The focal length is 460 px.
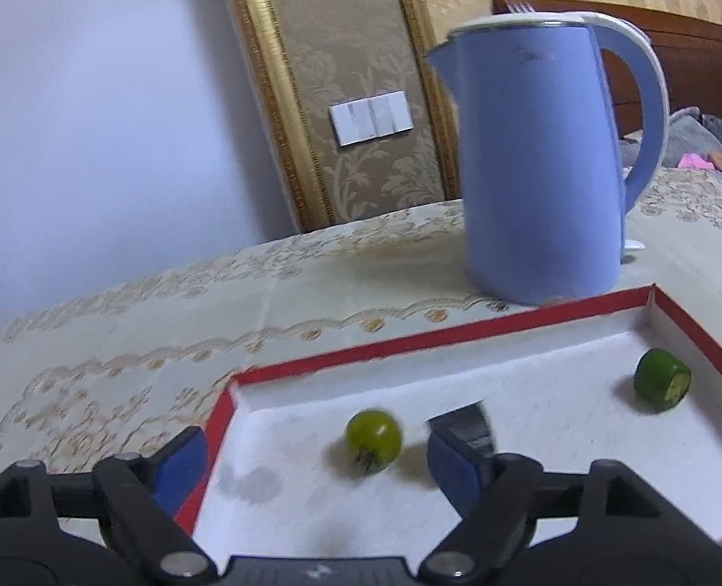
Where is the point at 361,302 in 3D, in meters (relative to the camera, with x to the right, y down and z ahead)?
(0.001, 0.009, 0.419)

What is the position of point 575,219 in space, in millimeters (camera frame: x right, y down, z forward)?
(169, -59, 326)

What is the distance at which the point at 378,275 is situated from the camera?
46.1 centimetres

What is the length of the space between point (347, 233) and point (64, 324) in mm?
424

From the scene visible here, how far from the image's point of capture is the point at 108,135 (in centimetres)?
84.5

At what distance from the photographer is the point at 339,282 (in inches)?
18.26

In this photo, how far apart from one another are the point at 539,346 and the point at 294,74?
782 mm

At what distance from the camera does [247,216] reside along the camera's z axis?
101.5 centimetres

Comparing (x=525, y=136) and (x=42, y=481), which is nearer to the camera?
(x=42, y=481)

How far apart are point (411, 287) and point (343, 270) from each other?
0.09 meters

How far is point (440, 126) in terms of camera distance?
98.8cm

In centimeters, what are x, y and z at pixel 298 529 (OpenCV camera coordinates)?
(-3.1, 12.5, 21.5)

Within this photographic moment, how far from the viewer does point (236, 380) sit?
29.4 cm

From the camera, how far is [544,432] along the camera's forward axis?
0.778ft

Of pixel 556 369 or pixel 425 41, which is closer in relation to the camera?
pixel 556 369

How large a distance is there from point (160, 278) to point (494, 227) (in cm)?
46.9

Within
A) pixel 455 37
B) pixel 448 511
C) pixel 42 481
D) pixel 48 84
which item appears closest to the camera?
pixel 42 481

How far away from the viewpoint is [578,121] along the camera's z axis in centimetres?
29.9

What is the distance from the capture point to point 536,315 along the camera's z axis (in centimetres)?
28.9

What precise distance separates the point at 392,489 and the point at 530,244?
0.715 feet

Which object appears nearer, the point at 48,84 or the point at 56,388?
the point at 56,388

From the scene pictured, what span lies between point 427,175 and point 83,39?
853 mm

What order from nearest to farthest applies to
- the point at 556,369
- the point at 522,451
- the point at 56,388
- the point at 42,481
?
the point at 42,481
the point at 522,451
the point at 556,369
the point at 56,388
